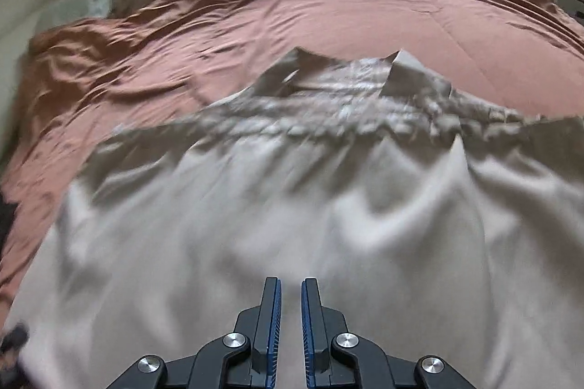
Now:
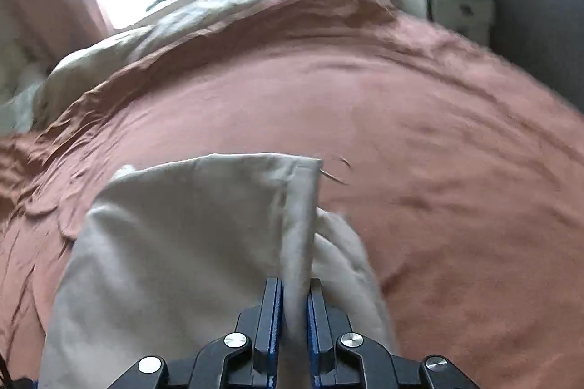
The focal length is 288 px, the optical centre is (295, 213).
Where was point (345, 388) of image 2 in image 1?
on the gripper
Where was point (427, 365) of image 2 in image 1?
on the gripper
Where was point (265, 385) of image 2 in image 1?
on the gripper
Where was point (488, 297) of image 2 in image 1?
out of view
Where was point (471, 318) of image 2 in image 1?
out of view
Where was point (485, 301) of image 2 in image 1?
out of view
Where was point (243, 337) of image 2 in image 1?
on the gripper
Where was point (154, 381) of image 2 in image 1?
on the gripper
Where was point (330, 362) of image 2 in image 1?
on the gripper
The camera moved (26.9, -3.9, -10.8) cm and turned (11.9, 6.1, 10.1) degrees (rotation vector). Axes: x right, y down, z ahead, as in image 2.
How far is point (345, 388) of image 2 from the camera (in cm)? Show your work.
Same point in image 1: it moves with the camera, so can't triangulate
Estimated depth ≈ 6.2 cm
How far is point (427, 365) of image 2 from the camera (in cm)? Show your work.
Same point in image 1: it moves with the camera, so can't triangulate
Estimated depth ≈ 6.1 cm
